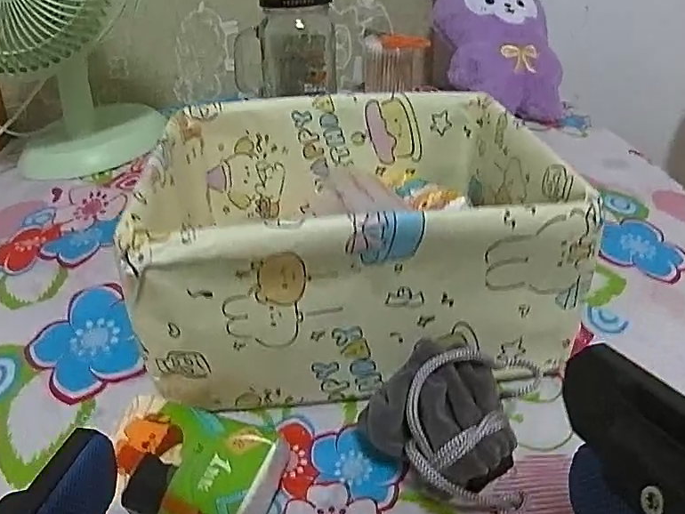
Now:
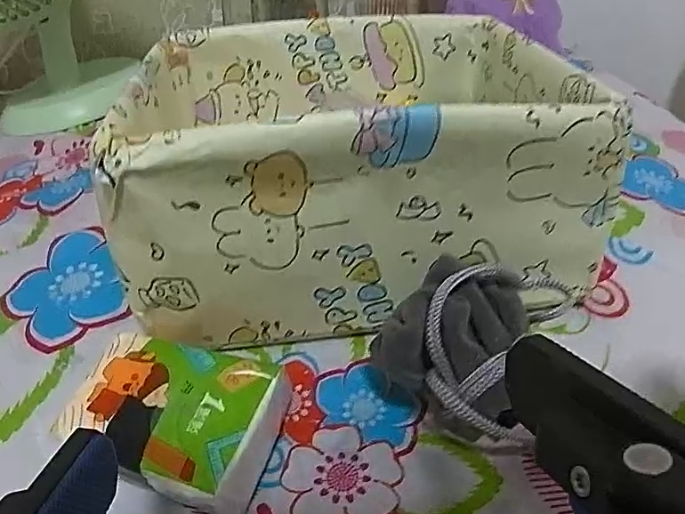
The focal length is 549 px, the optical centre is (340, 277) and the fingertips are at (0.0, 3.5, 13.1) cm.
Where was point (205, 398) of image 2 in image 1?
[214, 459]
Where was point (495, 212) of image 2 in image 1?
[475, 299]
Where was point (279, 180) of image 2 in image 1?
[282, 275]
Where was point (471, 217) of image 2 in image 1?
[452, 304]
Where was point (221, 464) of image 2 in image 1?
out of view
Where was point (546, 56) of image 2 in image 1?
[534, 142]
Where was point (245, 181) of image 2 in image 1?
[251, 275]
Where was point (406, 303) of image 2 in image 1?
[390, 382]
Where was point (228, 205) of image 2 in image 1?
[236, 295]
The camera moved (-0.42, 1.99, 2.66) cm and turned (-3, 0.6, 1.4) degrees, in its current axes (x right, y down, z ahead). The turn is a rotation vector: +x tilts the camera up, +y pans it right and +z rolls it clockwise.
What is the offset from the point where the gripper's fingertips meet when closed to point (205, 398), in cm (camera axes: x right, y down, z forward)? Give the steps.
Same point in image 1: (214, 459)
Lens distortion: too large to triangulate
Estimated depth ~ 17.1 cm
Right of the camera ~ -4.4 cm
Down from the camera ~ 3.9 cm
From the fingertips = (right, down, depth) - fingertips = (-4.4, 3.9, 17.1) - (0.0, 3.5, 13.1) = (-4.4, 0.4, 4.0) cm
Between the fingers? no
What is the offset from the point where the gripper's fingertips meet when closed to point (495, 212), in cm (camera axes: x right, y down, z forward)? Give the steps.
Same point in image 1: (475, 299)
Lens distortion: small
Corrected for the turn = (475, 299) rotated by (3, -0.6, -1.4) degrees = (469, 267)
Shift in y = 267 - 212 = 55 px
Pixels from centre = 267 - 277 = -10 px
Depth = (focal length * move down - pixels from centre * move ahead) / shift = (549 * 1.99 - (-10) * 2.66) / 55 = (1092.51 - (-26.6)) / 55 = 1119.11 / 55 = 20.3 cm
Right of the camera ~ 6.0 cm
Down from the camera ~ -2.5 cm
From the fingertips = (right, down, depth) - fingertips = (6.0, -2.5, 20.3) - (0.0, 3.5, 13.1) = (6.0, -6.0, 7.2) cm
Between the fingers? no
